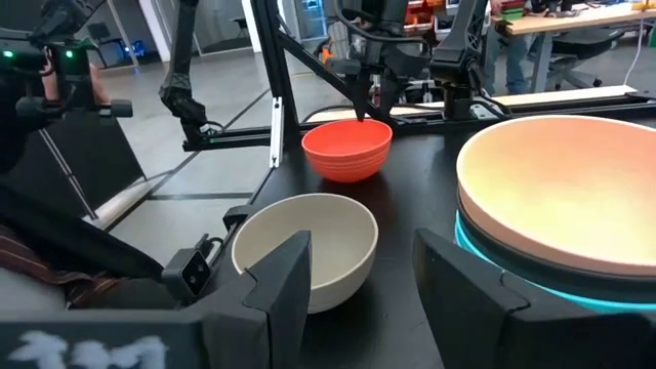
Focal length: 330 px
Question: Left of the end effector or right of it, where's the peach-orange bowl at (559, 195)?
Answer: To line up with the peach-orange bowl at (559, 195), the gripper must shift right.

Question: How much distance separates the camera from the peach-orange bowl at (559, 195)? Use meters. Roughly is fine.
Answer: The z-distance from the camera to the peach-orange bowl at (559, 195) is 0.25 m.

